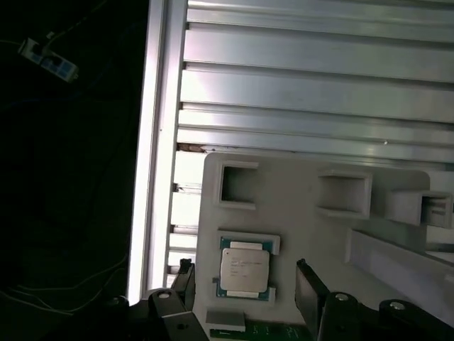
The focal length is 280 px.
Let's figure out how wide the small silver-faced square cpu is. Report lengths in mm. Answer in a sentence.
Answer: The small silver-faced square cpu is approximately 42 mm in width.
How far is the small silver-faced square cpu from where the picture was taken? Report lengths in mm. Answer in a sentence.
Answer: Looking through the camera, the small silver-faced square cpu is about 250 mm away.
